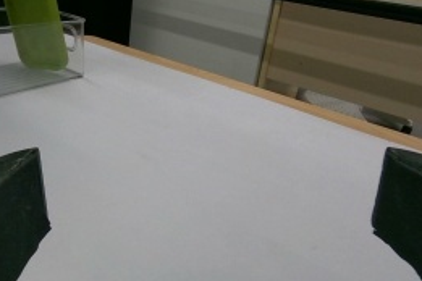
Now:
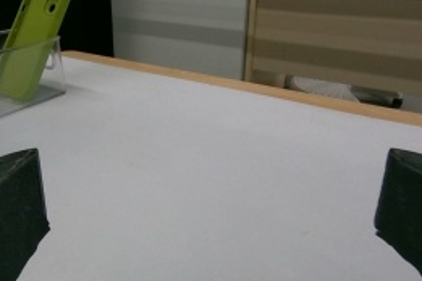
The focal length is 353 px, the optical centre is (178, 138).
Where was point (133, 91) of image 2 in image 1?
[151, 83]
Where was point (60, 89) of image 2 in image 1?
[78, 72]
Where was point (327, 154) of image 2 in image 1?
[346, 173]
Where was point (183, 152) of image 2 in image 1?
[198, 152]
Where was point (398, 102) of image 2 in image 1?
[408, 129]
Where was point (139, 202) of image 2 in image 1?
[151, 198]
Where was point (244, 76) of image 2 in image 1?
[258, 84]
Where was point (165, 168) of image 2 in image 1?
[179, 166]
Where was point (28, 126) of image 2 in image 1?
[42, 106]
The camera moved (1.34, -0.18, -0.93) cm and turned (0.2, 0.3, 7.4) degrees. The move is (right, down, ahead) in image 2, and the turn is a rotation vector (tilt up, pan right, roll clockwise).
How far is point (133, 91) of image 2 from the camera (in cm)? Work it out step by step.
Match in image 1: (151, 83)
Lens distortion: small
With the camera's turn undone = (151, 83) rotated by (-0.2, -0.3, -7.4) degrees = (142, 88)
Shift in x = 142 - 133 = 9 px, too small to triangulate
Depth ≈ 47.0 cm
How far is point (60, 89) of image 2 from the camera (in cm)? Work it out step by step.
Match in image 1: (78, 72)
Lens distortion: small
With the camera's turn undone = (78, 72) rotated by (-0.2, -0.3, -7.4) degrees = (68, 87)
Shift in x = 68 - 60 = 8 px, too small to triangulate
Depth ≈ 45.7 cm
